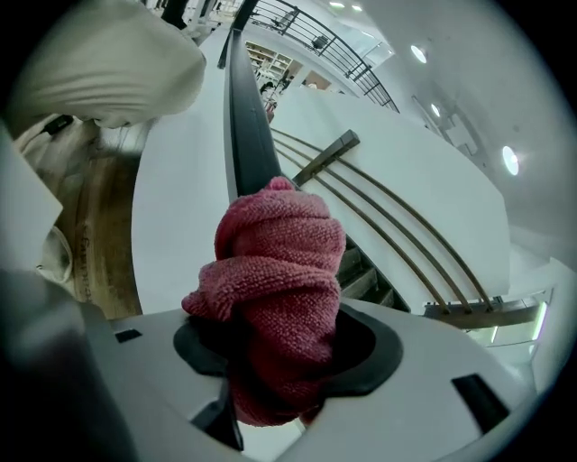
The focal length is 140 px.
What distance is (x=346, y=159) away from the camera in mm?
1726

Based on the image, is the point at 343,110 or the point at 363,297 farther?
the point at 343,110

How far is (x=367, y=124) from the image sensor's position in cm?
143.1

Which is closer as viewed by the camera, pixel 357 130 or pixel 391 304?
pixel 391 304

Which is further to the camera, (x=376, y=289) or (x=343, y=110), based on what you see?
(x=343, y=110)

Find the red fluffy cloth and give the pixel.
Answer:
(279, 290)

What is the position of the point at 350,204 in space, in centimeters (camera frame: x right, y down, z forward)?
(84.1, -30.0, 168.5)

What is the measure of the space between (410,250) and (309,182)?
1772 mm

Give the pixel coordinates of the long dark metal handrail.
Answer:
(242, 109)

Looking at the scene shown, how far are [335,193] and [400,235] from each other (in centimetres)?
101.2

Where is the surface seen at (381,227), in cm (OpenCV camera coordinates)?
(108.2, 0.7, 136.3)

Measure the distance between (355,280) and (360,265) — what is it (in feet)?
1.268

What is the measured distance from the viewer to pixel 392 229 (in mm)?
1267

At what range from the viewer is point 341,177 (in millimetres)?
1793

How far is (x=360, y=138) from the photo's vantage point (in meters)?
1.539

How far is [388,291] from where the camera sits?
110.3 cm

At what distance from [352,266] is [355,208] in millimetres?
733

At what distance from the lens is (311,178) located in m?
2.255

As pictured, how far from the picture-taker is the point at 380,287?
4.042ft
